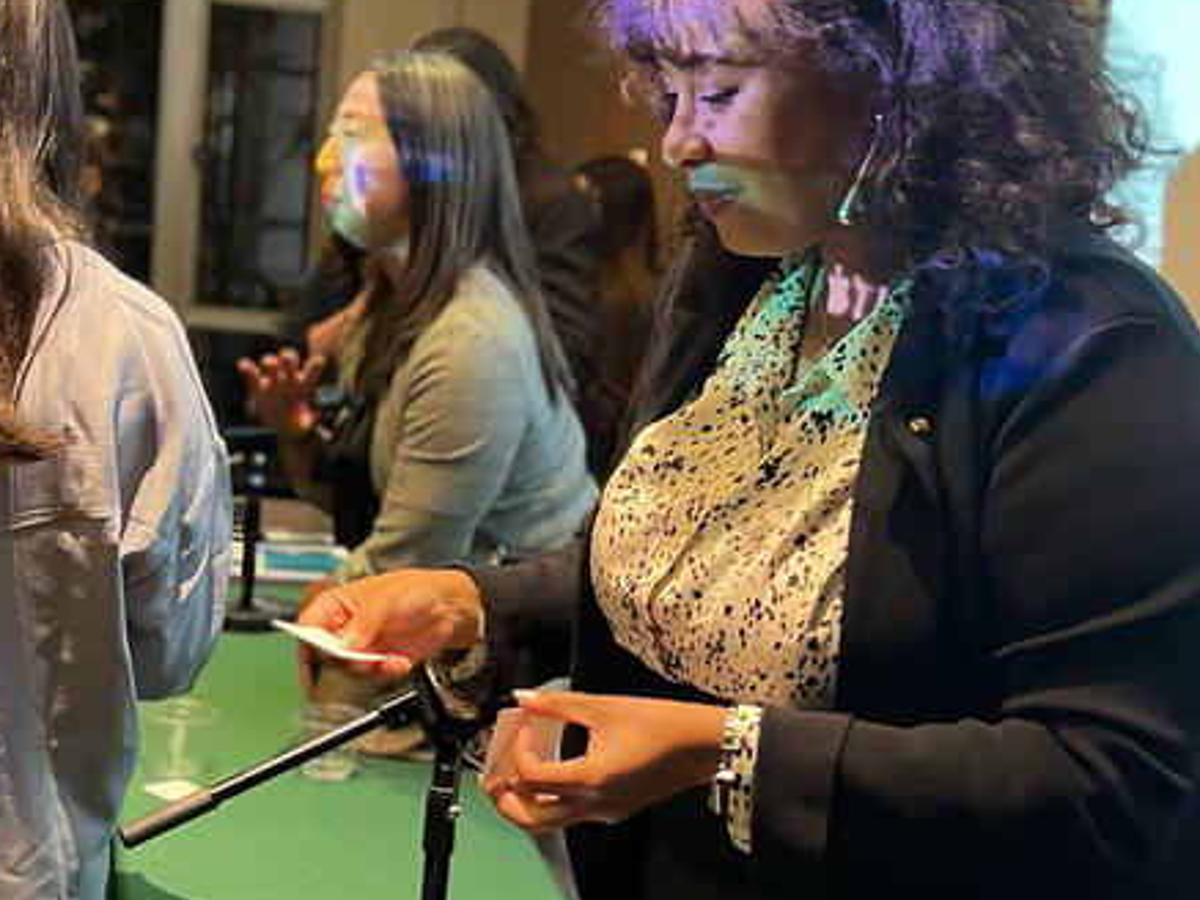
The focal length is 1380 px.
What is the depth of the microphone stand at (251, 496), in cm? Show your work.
Edge pixels: (257, 426), (258, 631)
True size ≈ 36.9 cm
Size in the image = √((258 - 257)² + (631 - 426)²) = 205 px
Depth = focal length × true size / size in the image = 1380 × 36.9 / 205 = 248.4 cm
